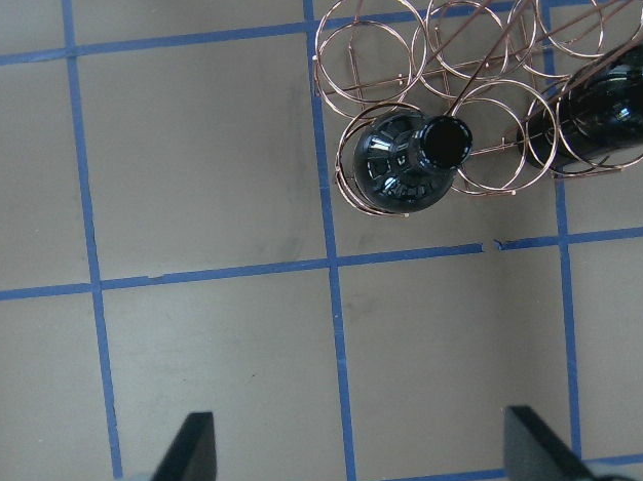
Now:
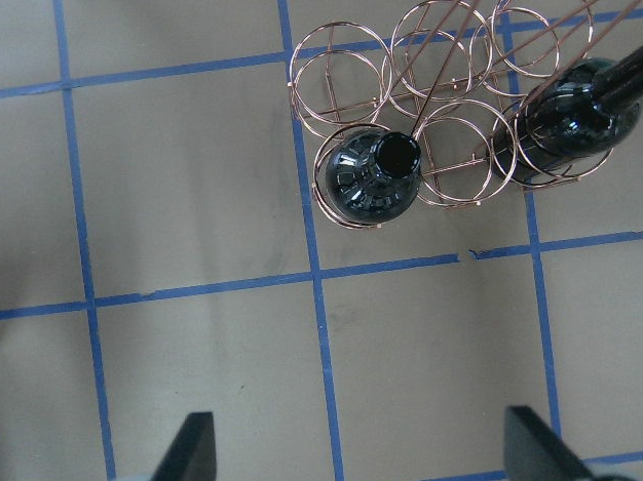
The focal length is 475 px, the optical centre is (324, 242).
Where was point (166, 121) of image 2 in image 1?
[177, 94]
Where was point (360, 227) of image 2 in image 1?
[382, 214]
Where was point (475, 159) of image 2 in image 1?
[504, 143]
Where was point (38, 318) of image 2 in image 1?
[41, 299]
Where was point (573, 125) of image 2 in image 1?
[624, 112]
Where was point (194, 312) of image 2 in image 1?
[204, 297]
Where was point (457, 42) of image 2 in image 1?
[494, 16]
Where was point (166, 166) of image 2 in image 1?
[177, 143]
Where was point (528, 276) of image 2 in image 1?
[555, 269]
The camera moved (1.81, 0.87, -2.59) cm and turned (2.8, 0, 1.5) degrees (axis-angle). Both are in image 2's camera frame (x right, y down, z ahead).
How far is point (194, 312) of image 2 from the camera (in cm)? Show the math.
Same point in image 1: (204, 297)
Lens distortion: small
With the camera's turn undone = (204, 297) rotated by (-2.8, 0, -1.5) degrees = (205, 324)
Parallax in y = 324 - 312 = 12 px
Pixels from centre = 324 - 242 = 82 px
Depth = (focal length * move down - pixels from centre * move ahead) / parallax = (475 * 0.87 - 82 * (-2.59)) / 12 = (413.25 - (-212.38)) / 12 = 625.63 / 12 = 52.1 cm
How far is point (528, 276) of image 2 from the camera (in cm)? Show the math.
Same point in image 1: (555, 269)
Lens distortion: small
With the camera's turn undone = (555, 269) rotated by (-2.8, 0, -1.5) degrees = (557, 286)
Parallax in x = 557 - 528 = 29 px
Pixels from centre = 557 - 324 = 233 px
Depth = (focal length * move right - pixels from centre * move ahead) / parallax = (475 * 1.81 - 233 * (-2.59)) / 29 = (859.75 - (-603.47)) / 29 = 1463.22 / 29 = 50.5 cm
